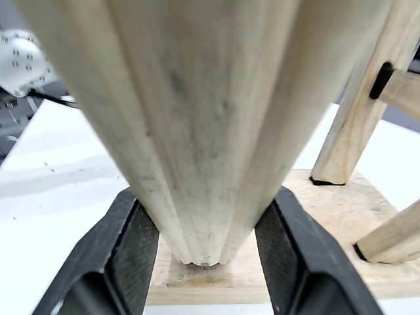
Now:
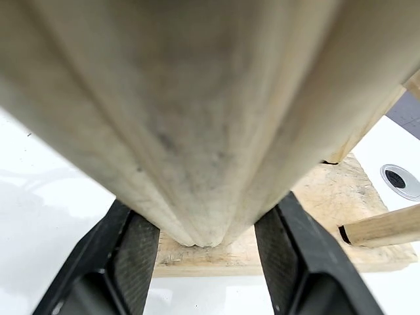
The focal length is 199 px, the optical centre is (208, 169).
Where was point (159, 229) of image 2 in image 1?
on the gripper
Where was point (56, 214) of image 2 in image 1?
hidden
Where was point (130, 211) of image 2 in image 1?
on the gripper
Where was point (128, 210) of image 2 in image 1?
on the gripper
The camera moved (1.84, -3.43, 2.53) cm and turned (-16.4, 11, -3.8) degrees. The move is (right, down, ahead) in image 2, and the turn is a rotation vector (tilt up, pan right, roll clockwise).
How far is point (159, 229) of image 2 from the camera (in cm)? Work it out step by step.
In image 1: it moves with the camera, so can't triangulate
Depth by eye ~ 8.3 cm
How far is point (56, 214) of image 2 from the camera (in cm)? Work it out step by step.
In image 1: hidden, so can't triangulate
Depth by eye ~ 16.4 cm
